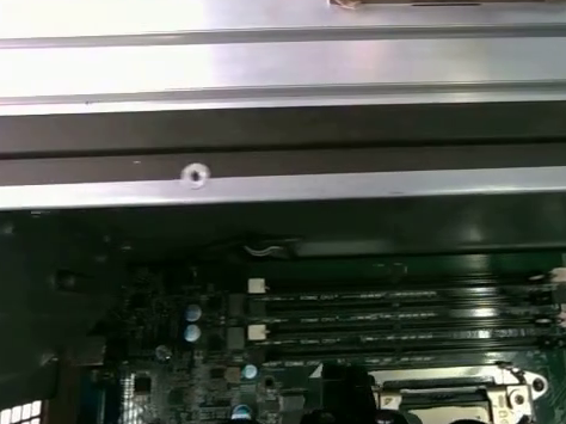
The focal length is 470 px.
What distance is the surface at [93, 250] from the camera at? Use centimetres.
about 17.0 centimetres
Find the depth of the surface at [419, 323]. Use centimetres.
about 22.4 centimetres
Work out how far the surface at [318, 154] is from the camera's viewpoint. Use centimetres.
about 9.1 centimetres
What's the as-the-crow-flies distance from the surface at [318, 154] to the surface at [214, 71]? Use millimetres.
about 212 millimetres
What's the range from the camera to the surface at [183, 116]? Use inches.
about 3.6 inches
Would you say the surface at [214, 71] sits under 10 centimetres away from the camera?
no
